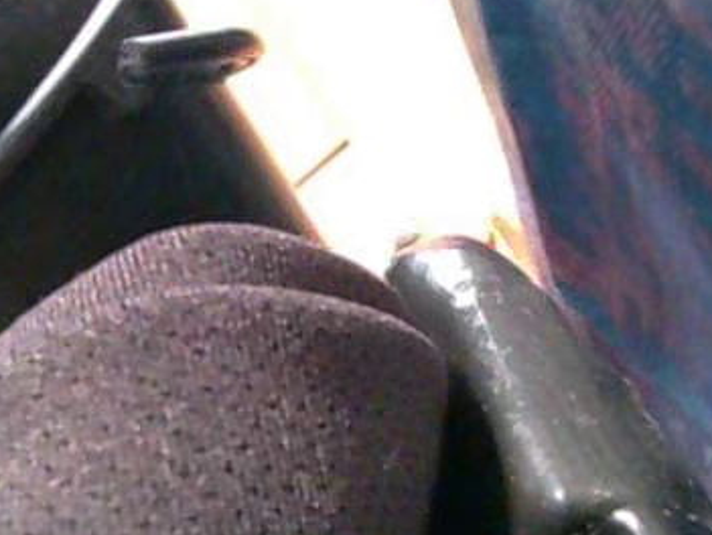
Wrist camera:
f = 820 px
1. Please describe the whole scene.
This is a blurry close-up with a dark, purplish-grey textured fabric item at the lower left and a shiny black part on the right. Behind them is a very bright, overexposed area, with dark shapes at the upper left and a blue and reddish patterned surface along the right side.
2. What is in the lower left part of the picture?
It is a dark, purplish-grey piece of textured fabric with small dark specks and a rounded top.
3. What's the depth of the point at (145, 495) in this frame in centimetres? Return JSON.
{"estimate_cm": 5.3}
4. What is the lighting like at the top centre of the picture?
Very bright and washed out
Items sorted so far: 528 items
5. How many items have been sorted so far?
528 items
